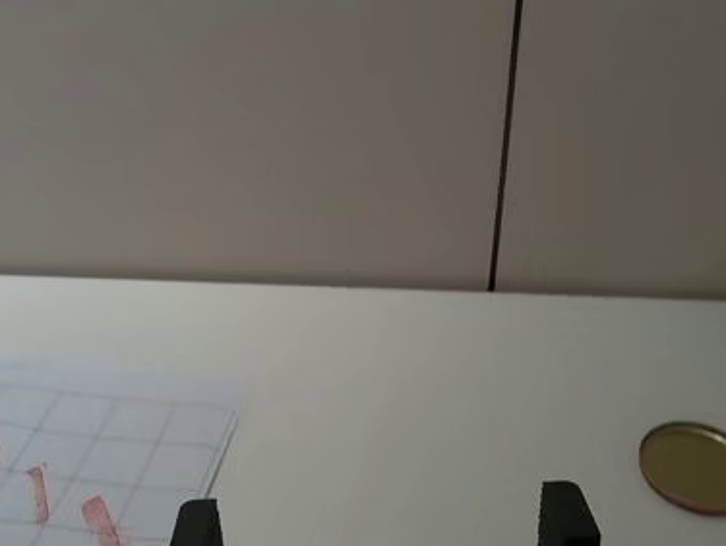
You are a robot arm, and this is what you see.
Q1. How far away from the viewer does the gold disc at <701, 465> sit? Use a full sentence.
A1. The depth of the gold disc at <701, 465> is 40.3cm.

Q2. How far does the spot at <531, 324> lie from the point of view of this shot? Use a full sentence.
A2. Relative to the camera, the spot at <531, 324> sits at a depth of 49.3cm.

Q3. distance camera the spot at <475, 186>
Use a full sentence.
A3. In this image, the depth of the spot at <475, 186> is roughly 48.0cm.

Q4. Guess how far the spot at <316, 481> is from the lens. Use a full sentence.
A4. The spot at <316, 481> has a depth from the camera of 40.5cm.

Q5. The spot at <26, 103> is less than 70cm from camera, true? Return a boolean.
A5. true

